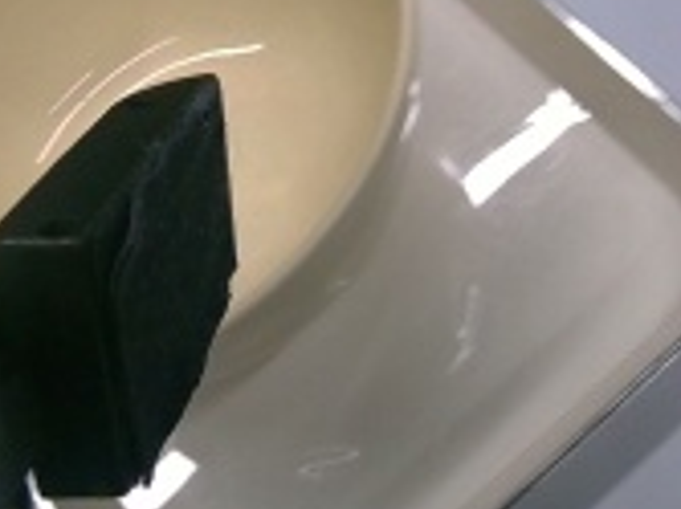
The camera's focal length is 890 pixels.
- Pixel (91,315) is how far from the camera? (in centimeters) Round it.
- 8 centimeters
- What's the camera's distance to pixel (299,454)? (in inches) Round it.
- 8 inches
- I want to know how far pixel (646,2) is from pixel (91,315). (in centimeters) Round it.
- 18 centimeters
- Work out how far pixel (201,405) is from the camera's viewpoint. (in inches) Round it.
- 8 inches
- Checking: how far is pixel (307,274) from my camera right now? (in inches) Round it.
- 6 inches
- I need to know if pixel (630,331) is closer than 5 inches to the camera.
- no
